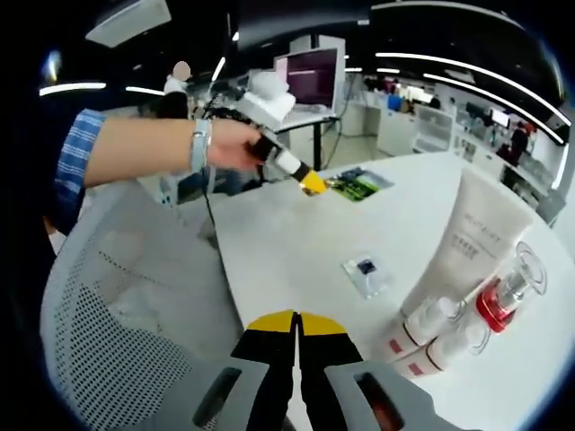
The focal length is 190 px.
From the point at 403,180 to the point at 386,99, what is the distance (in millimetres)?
2738

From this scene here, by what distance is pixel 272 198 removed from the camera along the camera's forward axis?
16.06 inches

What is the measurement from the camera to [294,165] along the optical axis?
26.2 centimetres

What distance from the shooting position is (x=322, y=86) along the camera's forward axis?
1.633 ft

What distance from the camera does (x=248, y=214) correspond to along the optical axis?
37.0 centimetres

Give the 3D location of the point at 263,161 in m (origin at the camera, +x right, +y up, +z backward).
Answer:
(-0.052, 0.092, -0.262)

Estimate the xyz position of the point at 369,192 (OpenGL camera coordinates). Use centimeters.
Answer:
(16.1, 7.3, -41.1)

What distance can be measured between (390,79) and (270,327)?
5.612m

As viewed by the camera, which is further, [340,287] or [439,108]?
[439,108]

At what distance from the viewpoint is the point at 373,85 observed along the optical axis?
337.1cm

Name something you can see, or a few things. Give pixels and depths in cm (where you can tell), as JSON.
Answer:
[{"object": "clear red-capped bottle", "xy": [508, 287]}, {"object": "pouch", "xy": [359, 182], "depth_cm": 44.6}, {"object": "checked blue sleeve", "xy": [79, 157]}, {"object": "small clear packet", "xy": [367, 272]}, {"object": "white mesh chair", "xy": [117, 314]}, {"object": "tall white squeeze tube", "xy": [473, 241]}]

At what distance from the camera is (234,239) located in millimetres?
318

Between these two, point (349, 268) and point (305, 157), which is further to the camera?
point (305, 157)

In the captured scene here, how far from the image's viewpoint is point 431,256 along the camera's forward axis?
0.858 feet

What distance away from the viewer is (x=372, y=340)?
0.178m

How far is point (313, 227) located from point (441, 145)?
1.877m

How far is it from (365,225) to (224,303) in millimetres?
265

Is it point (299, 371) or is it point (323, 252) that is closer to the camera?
point (299, 371)
